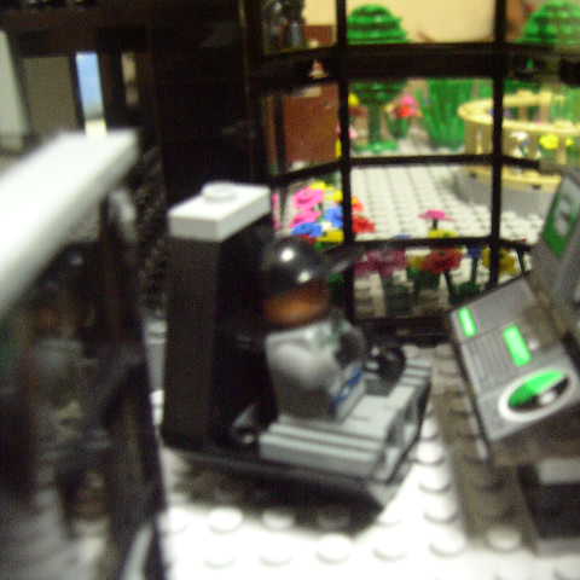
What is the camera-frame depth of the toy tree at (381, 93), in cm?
36.3
